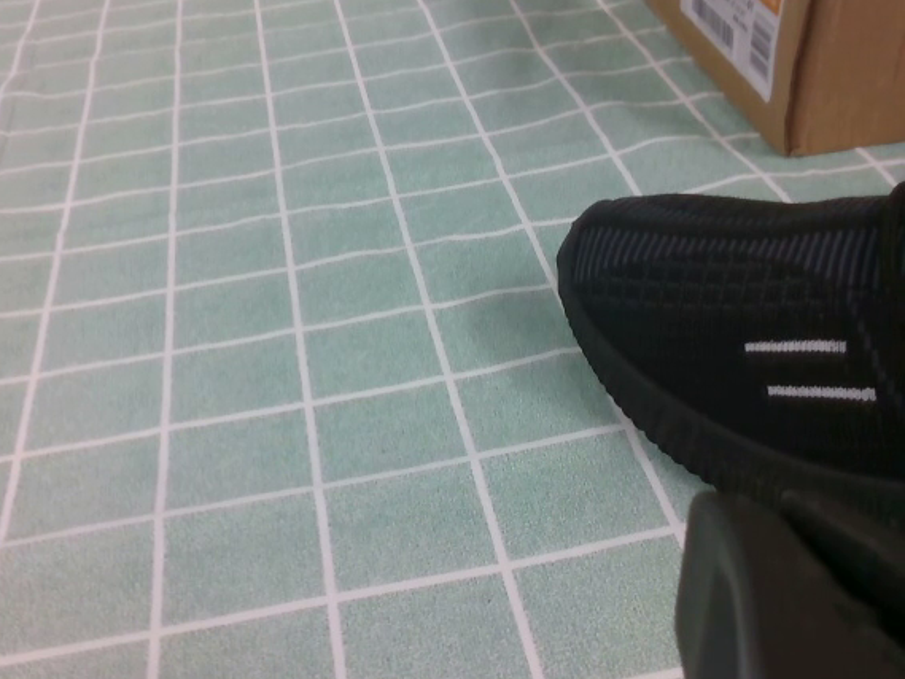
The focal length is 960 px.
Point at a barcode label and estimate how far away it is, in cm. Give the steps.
Location: (762, 40)
Opposite edges: (759, 75), (763, 24)
Size in the image = √((763 − 759)² + (75 − 24)²) = 51 px
Real size ≈ 2.0 cm
Distance = focal length × real size ÷ size in the image = 960 × 2.0 ÷ 51 = 37.6 cm
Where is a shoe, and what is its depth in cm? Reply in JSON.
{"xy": [740, 323], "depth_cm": 25.8}
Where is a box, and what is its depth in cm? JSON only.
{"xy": [800, 43], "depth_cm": 36.4}
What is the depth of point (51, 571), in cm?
27.4
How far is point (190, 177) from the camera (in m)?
0.436
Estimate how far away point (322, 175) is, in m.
0.425
